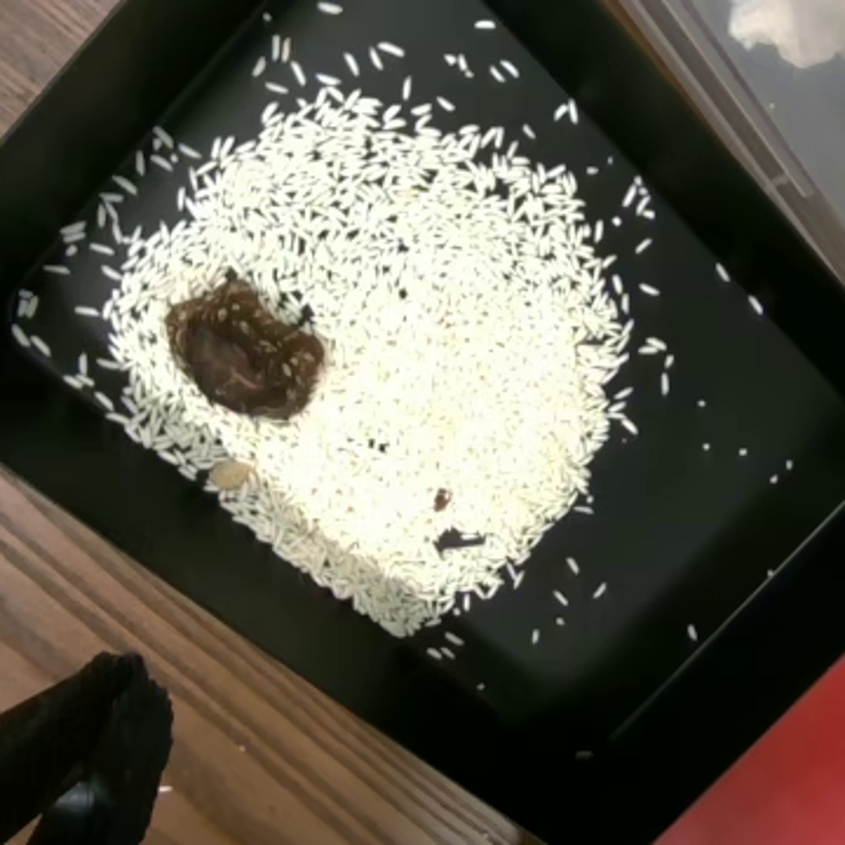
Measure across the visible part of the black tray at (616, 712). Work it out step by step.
Actual size ≈ 26.6 cm
Edge pixels: (83, 51), (810, 681)
Apparent size = √((810 - 83)² + (681 - 51)²) = 962 px
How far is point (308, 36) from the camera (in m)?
0.213
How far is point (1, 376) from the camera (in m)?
0.211
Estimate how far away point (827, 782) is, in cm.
30.5
